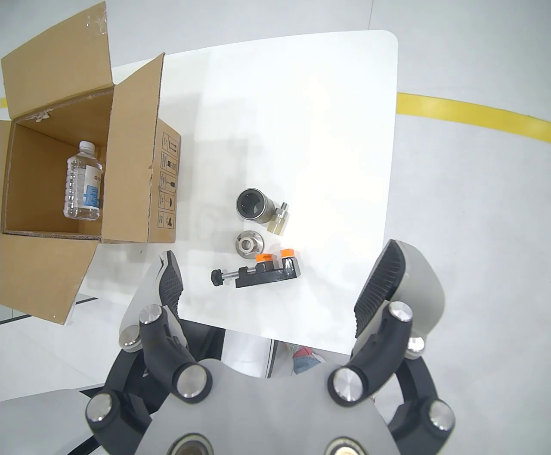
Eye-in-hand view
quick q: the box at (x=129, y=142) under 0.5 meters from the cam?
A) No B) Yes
B
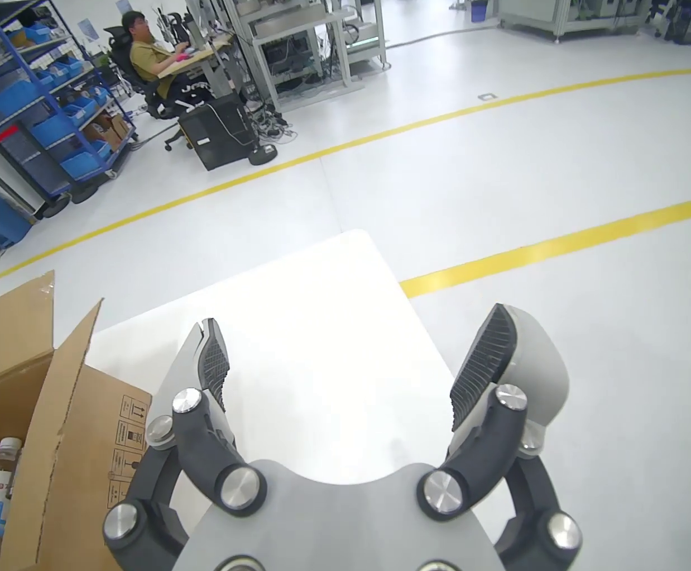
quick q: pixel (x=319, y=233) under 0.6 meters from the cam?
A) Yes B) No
B
